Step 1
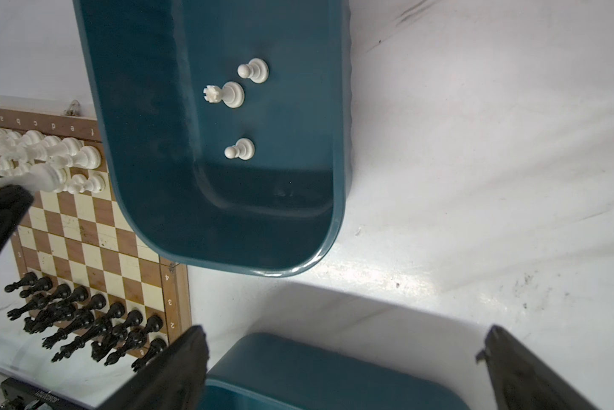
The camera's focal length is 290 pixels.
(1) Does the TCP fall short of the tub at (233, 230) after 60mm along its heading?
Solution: Yes
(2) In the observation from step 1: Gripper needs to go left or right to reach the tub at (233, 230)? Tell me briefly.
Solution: The tub at (233, 230)? left.
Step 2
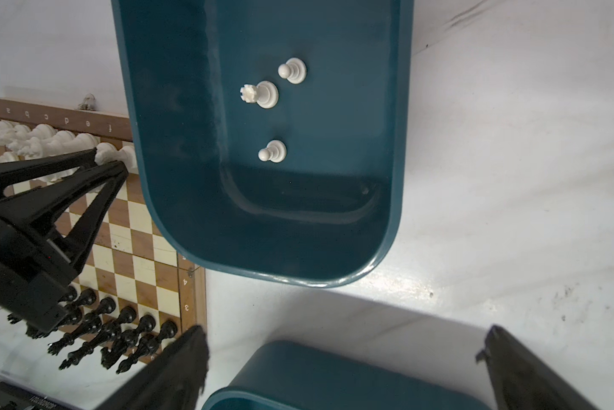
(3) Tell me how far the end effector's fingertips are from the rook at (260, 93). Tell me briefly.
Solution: Around 165mm to the rook at (260, 93).
